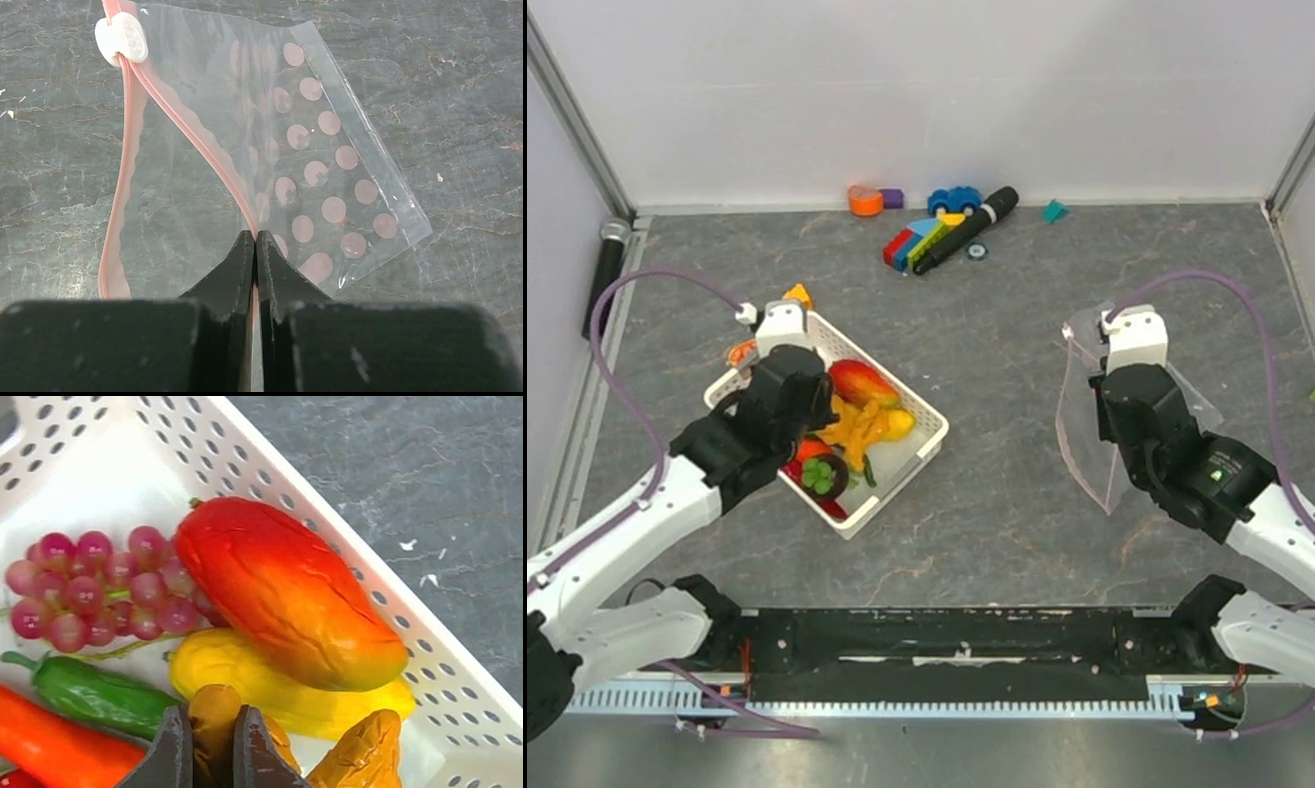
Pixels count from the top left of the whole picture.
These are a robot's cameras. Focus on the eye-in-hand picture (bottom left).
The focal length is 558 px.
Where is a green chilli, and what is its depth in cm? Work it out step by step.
Position in the image: (95, 695)
Edges: (76, 718), (94, 668)
Size in the image = √((94 − 76)² + (718 − 668)²) = 53 px
Physical size ≈ 2.5 cm
Depth = focal length × physical size / size in the image = 558 × 2.5 / 53 = 26.3 cm
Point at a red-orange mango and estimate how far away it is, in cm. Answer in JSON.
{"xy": [287, 592], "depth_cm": 22.1}
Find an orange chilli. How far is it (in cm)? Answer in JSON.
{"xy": [10, 727], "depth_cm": 25.0}
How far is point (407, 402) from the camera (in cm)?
34.4
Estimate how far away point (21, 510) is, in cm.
29.4
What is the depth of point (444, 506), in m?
0.338
